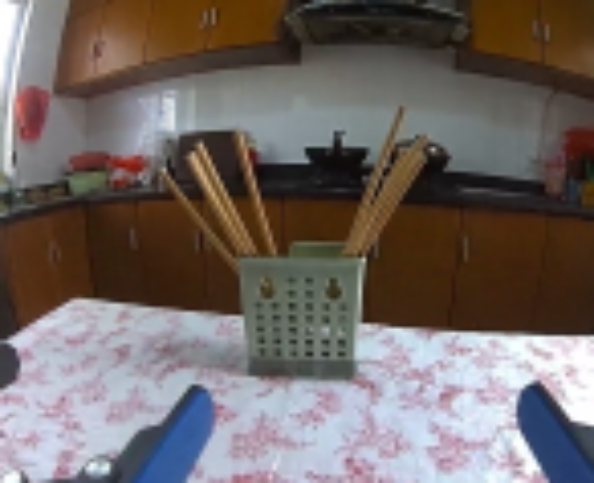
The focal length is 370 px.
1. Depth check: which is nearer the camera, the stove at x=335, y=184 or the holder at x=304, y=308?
The holder
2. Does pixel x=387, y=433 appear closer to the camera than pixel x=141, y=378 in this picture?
Yes
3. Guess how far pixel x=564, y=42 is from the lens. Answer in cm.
132.2 centimetres
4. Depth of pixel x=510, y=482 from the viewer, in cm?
21.4 centimetres
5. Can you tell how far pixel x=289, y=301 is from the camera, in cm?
38.7 centimetres
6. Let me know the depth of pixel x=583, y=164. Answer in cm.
161.5 centimetres
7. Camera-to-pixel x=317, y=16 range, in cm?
152.5 centimetres
